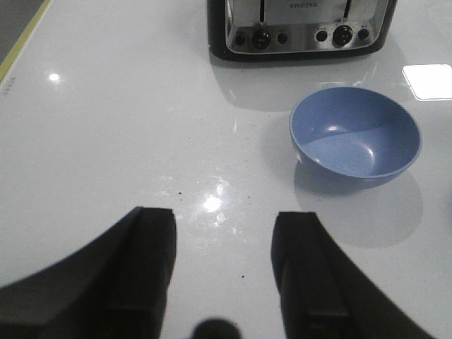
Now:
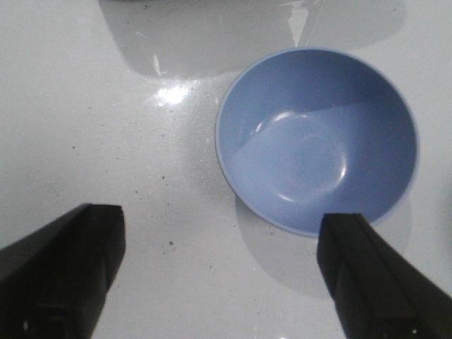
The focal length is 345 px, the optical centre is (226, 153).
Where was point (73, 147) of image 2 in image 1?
[189, 138]
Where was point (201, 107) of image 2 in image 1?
[274, 125]
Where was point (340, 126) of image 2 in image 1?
[370, 140]
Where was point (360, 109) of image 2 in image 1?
[383, 128]
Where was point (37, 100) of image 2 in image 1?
[168, 112]
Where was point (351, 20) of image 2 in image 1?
[377, 89]
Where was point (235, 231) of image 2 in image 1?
[294, 195]
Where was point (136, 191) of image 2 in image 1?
[227, 166]
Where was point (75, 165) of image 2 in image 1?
[189, 148]
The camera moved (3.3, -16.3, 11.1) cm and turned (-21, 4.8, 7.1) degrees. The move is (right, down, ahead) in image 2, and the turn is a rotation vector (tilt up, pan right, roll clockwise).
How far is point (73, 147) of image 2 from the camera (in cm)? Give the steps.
Match in image 1: (189, 138)
Lens distortion: small
Corrected for the turn = (189, 138) rotated by (21, -4.8, -7.1) degrees = (144, 10)
Disparity in y = 10 - 147 = -137 px
Pixels from centre = 10 - 153 = -143 px
Depth = (focal length * move down - pixels from centre * move ahead) / disparity = (345 * (-16.3) - (-143) * 11.1) / (-137) = (-5623.5 - (-1587.3)) / (-137) = -4036.2 / (-137) = 29.5 cm
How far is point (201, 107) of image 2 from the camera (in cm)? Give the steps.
Match in image 1: (274, 125)
Lens distortion: small
Corrected for the turn = (274, 125) rotated by (21, -4.8, -7.1) degrees = (235, -16)
Disparity in y = -16 - 107 = -123 px
Pixels from centre = -16 - 153 = -169 px
Depth = (focal length * move down - pixels from centre * move ahead) / disparity = (345 * (-16.3) - (-169) * 11.1) / (-123) = (-5623.5 - (-1875.9)) / (-123) = -3747.6 / (-123) = 30.5 cm
